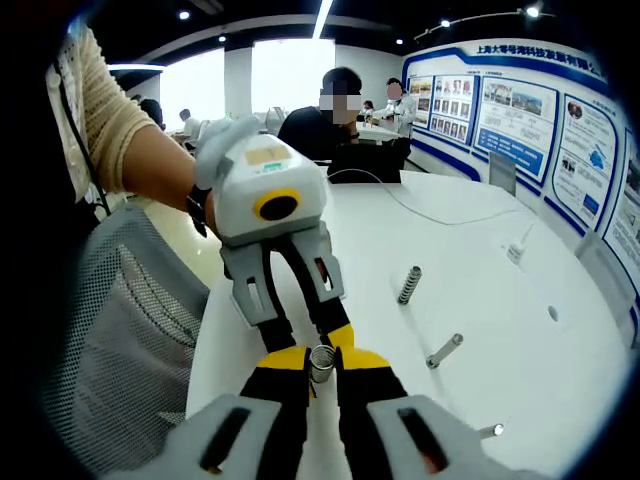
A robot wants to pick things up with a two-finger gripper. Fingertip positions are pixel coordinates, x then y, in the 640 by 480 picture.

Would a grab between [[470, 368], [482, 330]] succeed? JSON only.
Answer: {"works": false, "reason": "misses"}

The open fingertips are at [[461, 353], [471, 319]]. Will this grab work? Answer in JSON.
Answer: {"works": false, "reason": "misses"}

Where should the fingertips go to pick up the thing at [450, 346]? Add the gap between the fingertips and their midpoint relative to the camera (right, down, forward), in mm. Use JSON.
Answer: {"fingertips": [[434, 372], [450, 333]], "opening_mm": 53, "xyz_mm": [122, 106, 171]}

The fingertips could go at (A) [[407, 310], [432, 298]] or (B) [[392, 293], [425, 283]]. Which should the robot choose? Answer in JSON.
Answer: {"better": "B", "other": "misses"}

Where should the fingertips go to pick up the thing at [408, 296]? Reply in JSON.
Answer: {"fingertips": [[396, 281], [422, 293]]}

